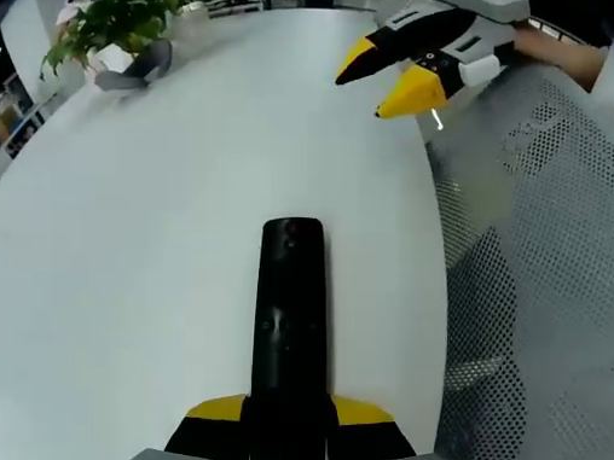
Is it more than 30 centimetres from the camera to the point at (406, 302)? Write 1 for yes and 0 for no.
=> 0
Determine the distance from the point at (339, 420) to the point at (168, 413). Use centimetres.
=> Looks like 10.7 centimetres.
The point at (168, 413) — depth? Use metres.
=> I'd estimate 0.106 metres.
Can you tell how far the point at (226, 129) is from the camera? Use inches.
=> Maybe 9.7 inches.
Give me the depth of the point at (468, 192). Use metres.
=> That's 0.172 metres.
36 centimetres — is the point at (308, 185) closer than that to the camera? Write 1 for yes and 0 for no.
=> 1
